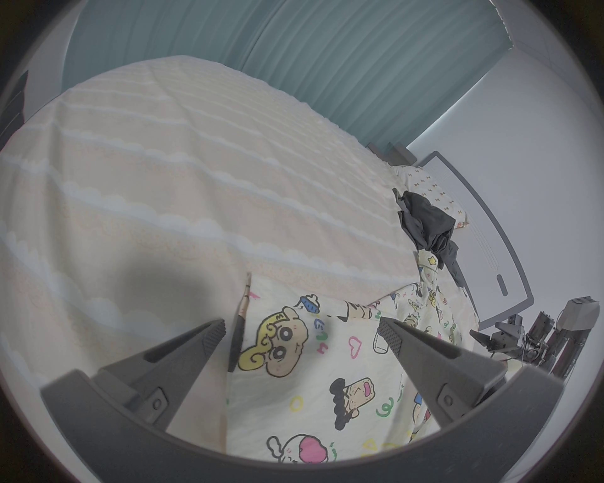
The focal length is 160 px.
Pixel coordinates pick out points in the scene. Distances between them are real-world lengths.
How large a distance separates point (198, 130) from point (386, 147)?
1.898 metres

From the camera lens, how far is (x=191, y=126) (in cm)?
17.1

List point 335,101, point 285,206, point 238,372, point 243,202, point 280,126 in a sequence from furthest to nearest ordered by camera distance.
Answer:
point 335,101 → point 280,126 → point 285,206 → point 243,202 → point 238,372

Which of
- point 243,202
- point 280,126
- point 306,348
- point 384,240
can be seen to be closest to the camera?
point 306,348

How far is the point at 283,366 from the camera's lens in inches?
3.40

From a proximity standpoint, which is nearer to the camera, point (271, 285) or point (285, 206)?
point (271, 285)

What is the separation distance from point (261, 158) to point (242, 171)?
0.054 meters

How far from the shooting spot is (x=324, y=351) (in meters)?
0.109

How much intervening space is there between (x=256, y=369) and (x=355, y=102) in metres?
1.590

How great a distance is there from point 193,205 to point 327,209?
6.90 inches

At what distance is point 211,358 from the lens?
0.075 metres

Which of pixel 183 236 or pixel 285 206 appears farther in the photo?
pixel 285 206

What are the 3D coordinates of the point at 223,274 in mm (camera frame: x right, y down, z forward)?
(-55, 23, 108)

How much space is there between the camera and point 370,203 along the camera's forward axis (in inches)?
14.64

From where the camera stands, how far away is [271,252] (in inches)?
5.66

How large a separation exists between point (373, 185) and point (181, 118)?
51.3 centimetres

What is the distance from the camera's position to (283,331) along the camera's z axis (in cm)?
9.4

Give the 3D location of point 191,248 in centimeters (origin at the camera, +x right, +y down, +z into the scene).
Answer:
(-7.9, 0.5, 10.4)

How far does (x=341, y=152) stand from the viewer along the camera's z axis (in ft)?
1.631

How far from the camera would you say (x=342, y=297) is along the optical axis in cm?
16.1

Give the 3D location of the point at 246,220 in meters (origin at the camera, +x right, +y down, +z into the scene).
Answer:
(-0.051, -0.019, 0.146)

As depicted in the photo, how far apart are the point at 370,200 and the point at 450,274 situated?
65.7 centimetres

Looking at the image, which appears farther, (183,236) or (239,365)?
(183,236)
